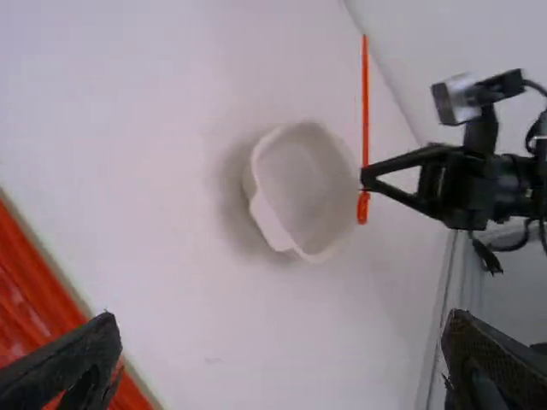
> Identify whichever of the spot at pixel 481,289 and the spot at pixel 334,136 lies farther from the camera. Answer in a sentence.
The spot at pixel 481,289 is the farther one.
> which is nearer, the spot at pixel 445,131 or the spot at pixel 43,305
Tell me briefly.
The spot at pixel 43,305.
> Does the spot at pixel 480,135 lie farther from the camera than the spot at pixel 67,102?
yep
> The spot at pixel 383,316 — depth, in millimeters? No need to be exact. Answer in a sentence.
The spot at pixel 383,316 sits about 477 mm away.
